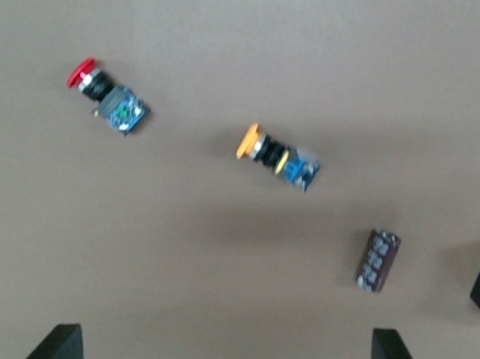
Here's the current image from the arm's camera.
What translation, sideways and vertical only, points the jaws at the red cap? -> That's 15.5 cm left and 11.6 cm up.
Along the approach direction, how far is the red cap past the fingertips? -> 32.9 cm along the approach axis.
